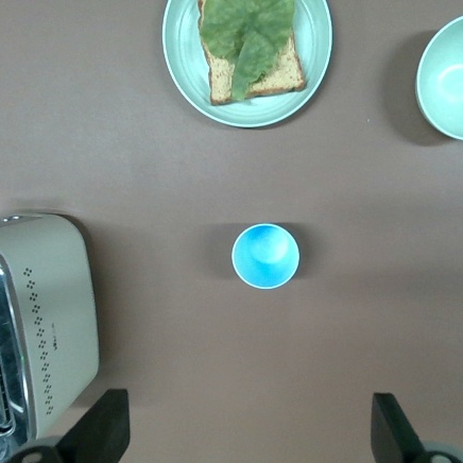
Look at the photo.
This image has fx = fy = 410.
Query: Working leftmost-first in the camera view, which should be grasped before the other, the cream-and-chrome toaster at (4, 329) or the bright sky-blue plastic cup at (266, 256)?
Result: The cream-and-chrome toaster
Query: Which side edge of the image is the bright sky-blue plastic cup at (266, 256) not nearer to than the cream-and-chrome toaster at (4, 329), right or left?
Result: Left
